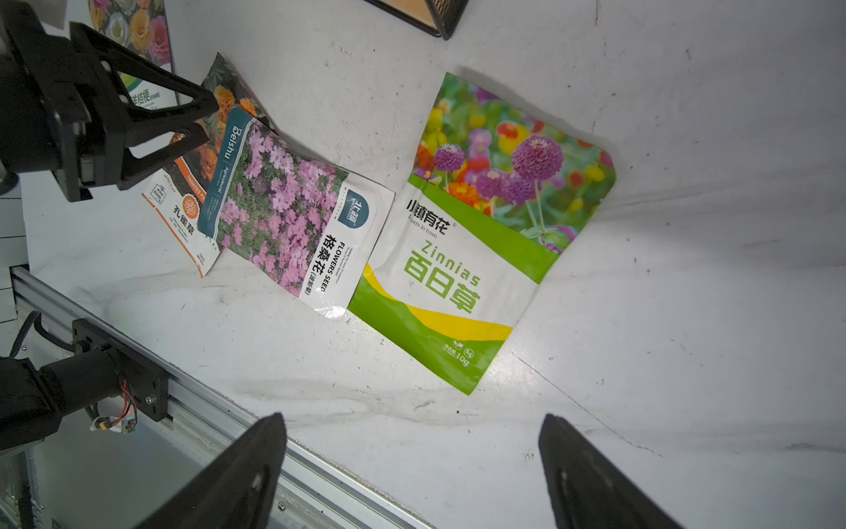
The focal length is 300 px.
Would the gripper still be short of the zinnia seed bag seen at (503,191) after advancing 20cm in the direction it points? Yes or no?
no

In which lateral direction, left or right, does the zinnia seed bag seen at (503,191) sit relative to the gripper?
Pretty sure it's right.

